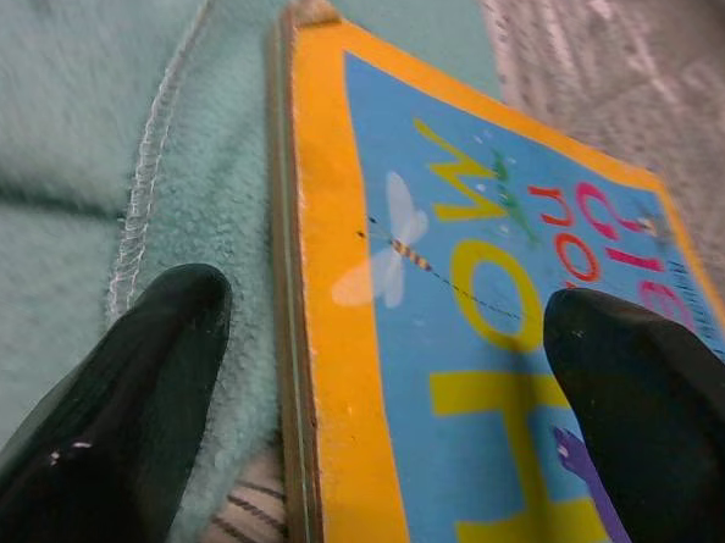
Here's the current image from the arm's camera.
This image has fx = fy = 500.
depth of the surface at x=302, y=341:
8.9cm
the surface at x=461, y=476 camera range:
9.3cm
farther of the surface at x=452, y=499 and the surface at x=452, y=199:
The surface at x=452, y=199
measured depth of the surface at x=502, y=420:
10.3cm
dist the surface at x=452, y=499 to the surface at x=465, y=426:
1.4cm
